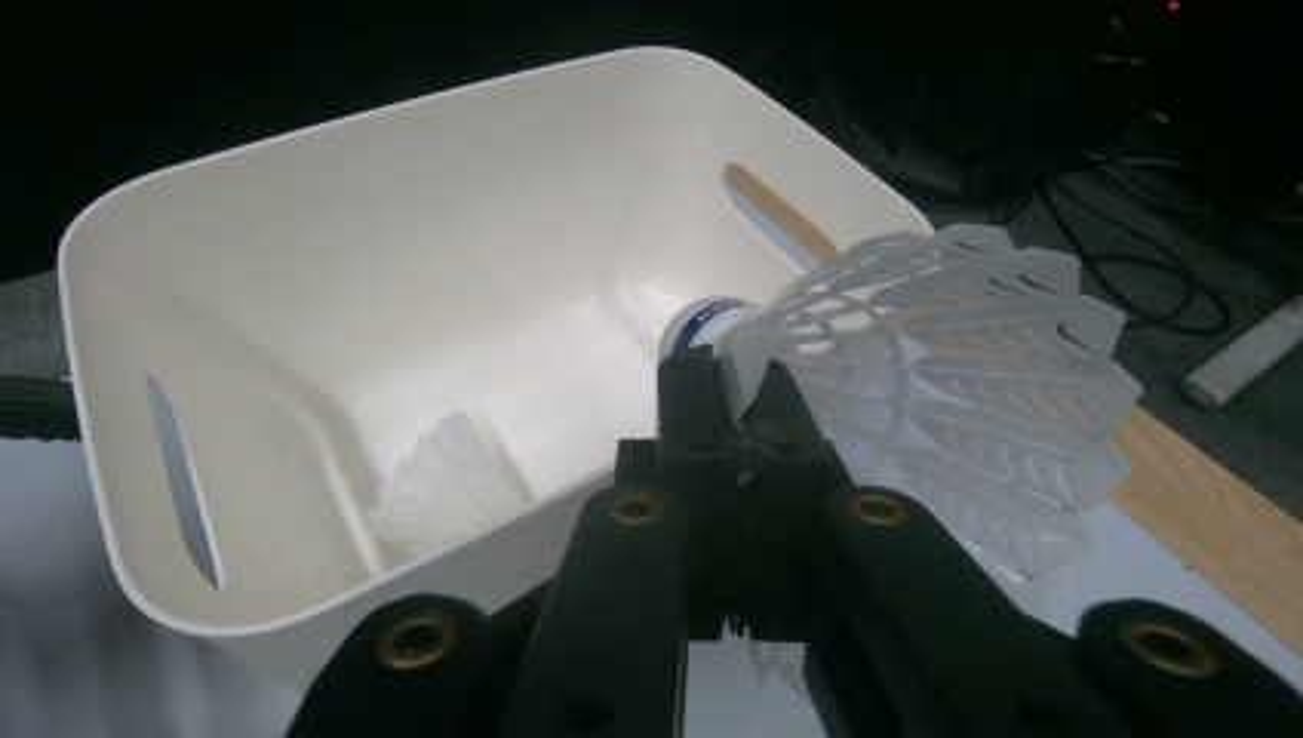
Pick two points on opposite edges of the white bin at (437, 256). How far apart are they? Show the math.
Actual size ≈ 25.9 cm
Opposite edges: (94, 474), (907, 203)
Size in pixels = √((907 − 94)² + (474 − 203)²) = 857 px
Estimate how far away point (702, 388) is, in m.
0.105
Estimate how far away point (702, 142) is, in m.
0.325
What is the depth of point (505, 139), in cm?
29.8
